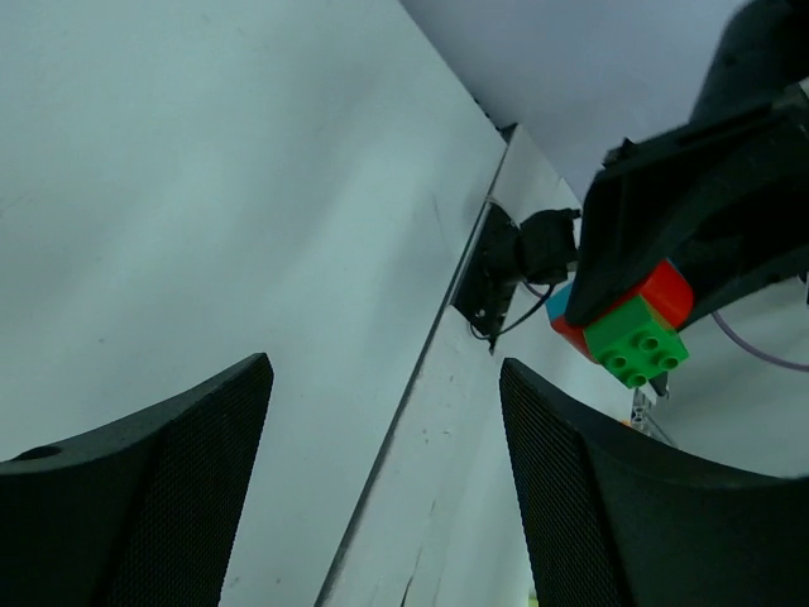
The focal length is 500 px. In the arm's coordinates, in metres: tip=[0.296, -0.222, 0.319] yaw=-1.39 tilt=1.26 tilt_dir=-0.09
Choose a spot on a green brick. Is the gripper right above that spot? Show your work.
Green brick: at (633, 342)
Where the gripper would land: (136, 413)
Offset right in the picture ≈ 0.127 m
Offset up in the picture ≈ 0.023 m
Picture right, in the arm's axes = (cos(yaw), sin(yaw)) = (cos(-1.39), sin(-1.39)) = (0.180, -0.984)
Picture up, in the arm's axes = (-sin(yaw), cos(yaw)) = (0.984, 0.180)
Move = offset right · picture right + offset up · picture up = 0.127 · (0.180, -0.984) + 0.023 · (0.984, 0.180) = (0.045, -0.121) m
Target = tip + move = (0.296, -0.222) + (0.045, -0.121) = (0.341, -0.343) m
Length of the move = √(0.045² + (-0.121)²) = 0.129 m
Lined up (within 0.02 m)? 0.129 ≥ 0.02, so no
